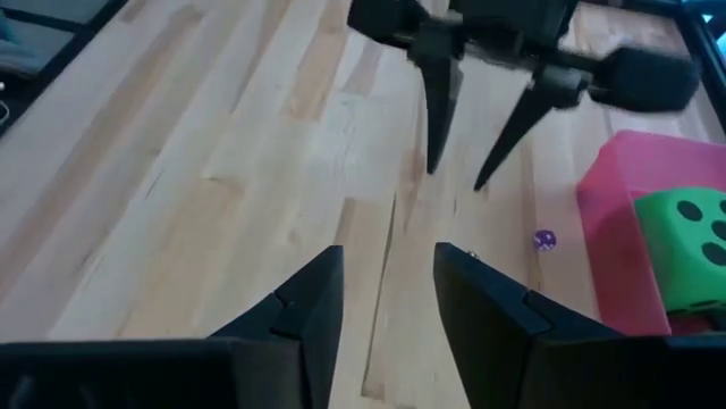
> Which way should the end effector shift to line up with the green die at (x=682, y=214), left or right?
Right
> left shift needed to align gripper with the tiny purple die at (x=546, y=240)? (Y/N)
N
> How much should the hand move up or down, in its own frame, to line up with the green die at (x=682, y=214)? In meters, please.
Down 0.040 m
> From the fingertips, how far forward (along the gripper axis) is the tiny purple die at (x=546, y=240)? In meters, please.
0.189 m
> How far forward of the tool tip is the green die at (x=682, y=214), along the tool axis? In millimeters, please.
140 mm
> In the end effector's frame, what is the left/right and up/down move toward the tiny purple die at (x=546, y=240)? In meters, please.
Right 0.148 m and down 0.084 m
